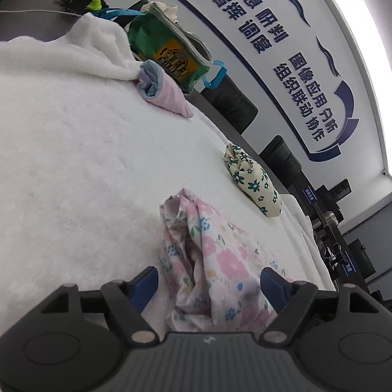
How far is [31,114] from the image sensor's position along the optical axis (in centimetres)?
14.5

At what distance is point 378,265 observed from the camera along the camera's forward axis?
291.2 cm

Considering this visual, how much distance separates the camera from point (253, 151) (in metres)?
1.155

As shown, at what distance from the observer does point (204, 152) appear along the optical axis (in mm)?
437

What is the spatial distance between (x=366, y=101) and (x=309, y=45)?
135.6 cm

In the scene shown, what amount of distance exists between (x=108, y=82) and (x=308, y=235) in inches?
31.97

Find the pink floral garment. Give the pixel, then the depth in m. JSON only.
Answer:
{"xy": [210, 265], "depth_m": 0.124}

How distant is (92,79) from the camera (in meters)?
0.263

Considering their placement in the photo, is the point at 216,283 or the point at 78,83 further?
the point at 78,83

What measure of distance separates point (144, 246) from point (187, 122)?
36.4 centimetres

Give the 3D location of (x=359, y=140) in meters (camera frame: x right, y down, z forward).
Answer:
(2.683, -1.013, 2.906)

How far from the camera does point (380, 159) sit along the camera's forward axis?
10.367 feet

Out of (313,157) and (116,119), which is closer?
(116,119)

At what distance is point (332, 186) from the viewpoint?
11.708 feet

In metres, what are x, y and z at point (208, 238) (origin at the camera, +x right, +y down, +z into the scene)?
(0.008, 0.026, 0.135)

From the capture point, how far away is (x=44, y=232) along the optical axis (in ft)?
0.363

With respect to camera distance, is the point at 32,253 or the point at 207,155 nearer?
the point at 32,253

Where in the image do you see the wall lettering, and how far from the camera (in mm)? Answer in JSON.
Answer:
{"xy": [301, 90], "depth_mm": 2433}

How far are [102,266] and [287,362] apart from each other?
0.121 metres
